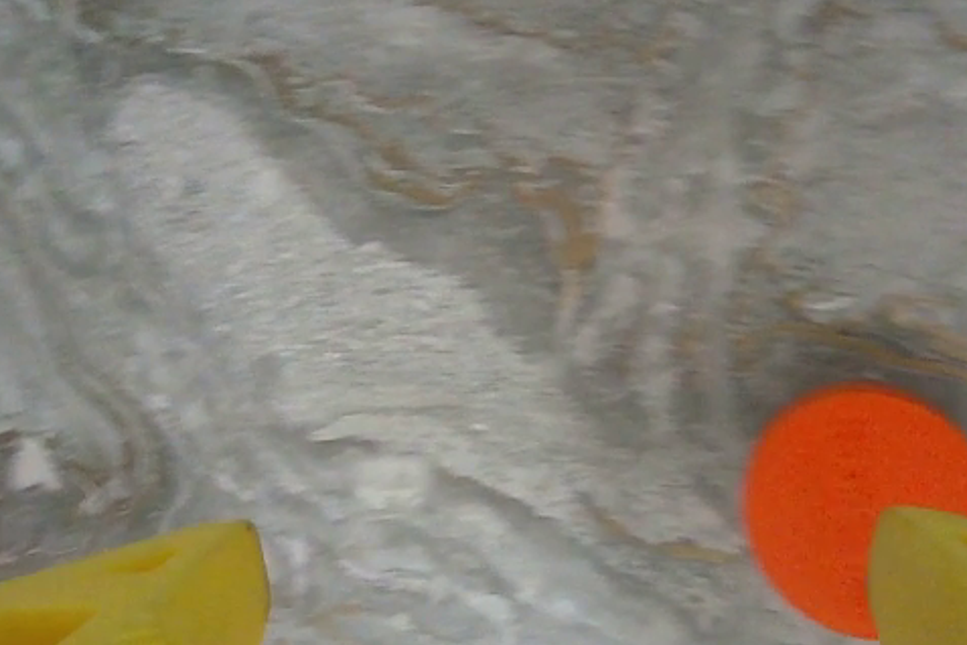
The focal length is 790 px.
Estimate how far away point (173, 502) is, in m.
0.240
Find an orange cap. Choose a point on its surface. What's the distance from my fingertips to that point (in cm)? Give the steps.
Where the fingertips would meet: pixel (567, 552), depth ≈ 9.3 cm
Orange cap: pixel (850, 453), depth ≈ 16.4 cm
Ahead = object depth - fingertip depth = 16.4 - 9.3 = 7.1 cm
Right of the fingertips ≈ 6.0 cm
Down from the fingertips ≈ 0.6 cm
Distance = sqrt(ahead^2 + right^2 + down^2) = sqrt(7.1^2 + 6.0^2 + 0.6^2) = 9.3 cm
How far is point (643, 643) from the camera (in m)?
0.193
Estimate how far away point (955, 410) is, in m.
0.174
